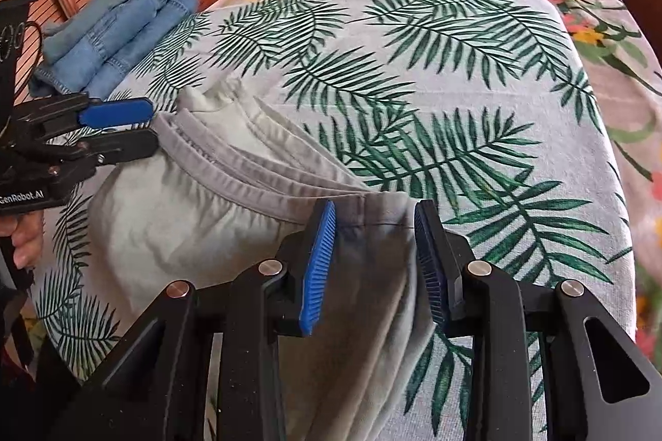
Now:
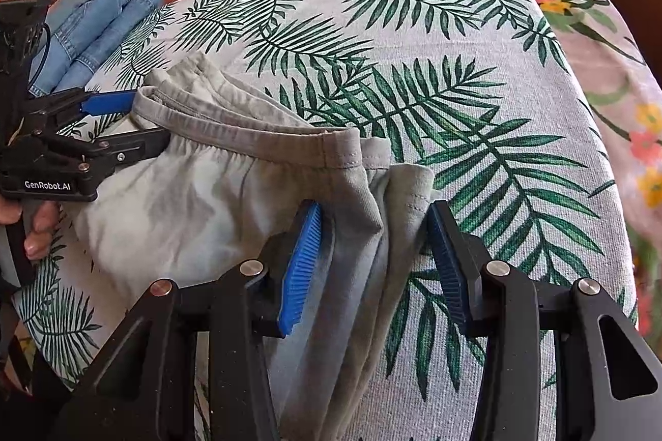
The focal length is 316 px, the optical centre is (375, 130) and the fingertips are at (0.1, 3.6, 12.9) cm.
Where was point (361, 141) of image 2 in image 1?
[399, 197]
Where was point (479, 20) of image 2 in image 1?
[519, 68]
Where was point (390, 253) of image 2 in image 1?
[416, 311]
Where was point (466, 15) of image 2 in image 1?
[507, 61]
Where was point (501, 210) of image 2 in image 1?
[525, 272]
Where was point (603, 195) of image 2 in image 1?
[619, 261]
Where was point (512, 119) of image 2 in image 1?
[544, 181]
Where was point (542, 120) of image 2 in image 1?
[572, 184]
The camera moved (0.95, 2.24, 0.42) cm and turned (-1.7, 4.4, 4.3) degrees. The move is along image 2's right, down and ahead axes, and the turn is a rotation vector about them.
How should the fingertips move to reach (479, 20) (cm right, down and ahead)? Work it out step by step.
Same point in image 1: (519, 68)
Lens distortion: too large to triangulate
Depth: about 21.7 cm
Right of the camera: about 7.8 cm
Down from the camera: about -8.3 cm
From the fingertips = (right, down, depth) - fingertips = (7.8, -8.3, 21.7) - (0.1, 3.6, 12.9) = (7.7, -11.9, 8.8) cm
Between the fingers? no
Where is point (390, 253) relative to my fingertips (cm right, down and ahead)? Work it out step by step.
Same point in image 1: (416, 311)
Lens distortion: too large to triangulate
Depth: about 11.5 cm
Right of the camera: about 0.6 cm
Down from the camera: about 4.8 cm
From the fingertips = (right, down, depth) - fingertips = (0.6, 4.8, 11.5) - (0.1, 3.6, 12.9) = (0.5, 1.2, -1.4) cm
Between the fingers? yes
